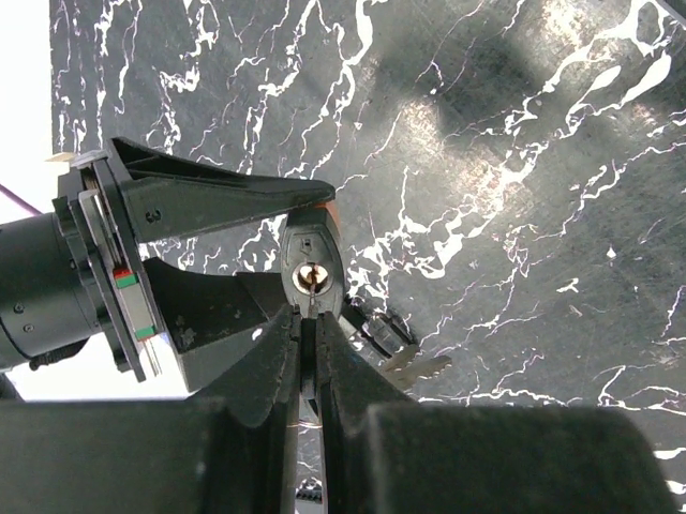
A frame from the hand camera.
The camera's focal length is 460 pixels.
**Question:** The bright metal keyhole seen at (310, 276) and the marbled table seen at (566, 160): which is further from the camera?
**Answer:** I think the marbled table.

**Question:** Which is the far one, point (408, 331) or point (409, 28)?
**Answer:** Point (408, 331), I'd say.

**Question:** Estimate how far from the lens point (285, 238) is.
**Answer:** It's 7 in away.

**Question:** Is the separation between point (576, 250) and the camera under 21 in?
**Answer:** yes

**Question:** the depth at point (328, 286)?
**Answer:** Estimated at 7 in.

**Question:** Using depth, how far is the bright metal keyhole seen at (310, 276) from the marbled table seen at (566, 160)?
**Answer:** roughly 7 in

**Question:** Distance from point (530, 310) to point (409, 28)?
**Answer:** Approximately 8 in.

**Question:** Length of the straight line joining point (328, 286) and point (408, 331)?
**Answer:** Looks like 10 in.

